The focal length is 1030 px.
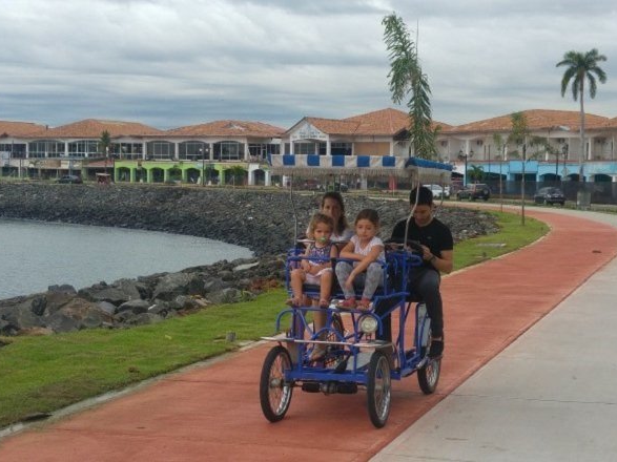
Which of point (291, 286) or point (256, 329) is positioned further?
point (256, 329)

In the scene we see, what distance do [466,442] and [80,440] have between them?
9.50ft

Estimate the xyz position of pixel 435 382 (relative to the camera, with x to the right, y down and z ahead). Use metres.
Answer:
(1.18, 1.40, 9.48)

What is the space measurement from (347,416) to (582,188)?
71.4m

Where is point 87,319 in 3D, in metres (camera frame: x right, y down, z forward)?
(-3.69, 1.48, 17.28)

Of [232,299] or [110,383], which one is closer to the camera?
[110,383]

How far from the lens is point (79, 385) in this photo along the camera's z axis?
9614mm

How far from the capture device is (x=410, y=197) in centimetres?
967

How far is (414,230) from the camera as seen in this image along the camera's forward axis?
9488mm

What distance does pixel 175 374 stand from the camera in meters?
10.5

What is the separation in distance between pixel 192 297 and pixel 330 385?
11745 millimetres

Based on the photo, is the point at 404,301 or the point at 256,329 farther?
the point at 256,329

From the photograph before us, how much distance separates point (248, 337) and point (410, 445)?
17.8 ft

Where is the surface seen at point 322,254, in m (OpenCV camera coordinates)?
(0.12, 0.20, 8.84)

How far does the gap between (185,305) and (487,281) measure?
18.5 ft

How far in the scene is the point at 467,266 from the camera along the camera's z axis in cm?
2274

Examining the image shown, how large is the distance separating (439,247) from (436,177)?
1513 mm

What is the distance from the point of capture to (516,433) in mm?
7949

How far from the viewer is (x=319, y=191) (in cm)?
1281

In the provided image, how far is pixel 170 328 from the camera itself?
14.0 metres

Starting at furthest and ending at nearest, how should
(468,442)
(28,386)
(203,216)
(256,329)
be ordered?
(203,216) > (256,329) > (28,386) > (468,442)

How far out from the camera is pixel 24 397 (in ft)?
30.0

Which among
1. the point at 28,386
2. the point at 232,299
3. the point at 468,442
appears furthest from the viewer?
the point at 232,299
